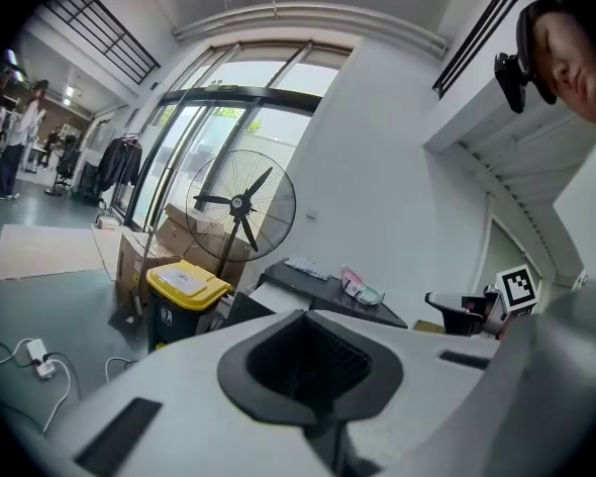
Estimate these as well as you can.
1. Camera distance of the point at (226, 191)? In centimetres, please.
Estimated at 97.3 centimetres.
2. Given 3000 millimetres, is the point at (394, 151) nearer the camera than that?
yep
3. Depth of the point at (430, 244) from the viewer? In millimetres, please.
Roughly 1156 millimetres from the viewpoint.
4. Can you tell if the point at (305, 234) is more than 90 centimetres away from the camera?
yep
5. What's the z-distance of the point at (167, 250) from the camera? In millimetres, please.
It's roughly 1073 millimetres from the lens.
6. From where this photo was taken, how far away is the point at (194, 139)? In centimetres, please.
The camera is 180.5 centimetres from the point at (194, 139).
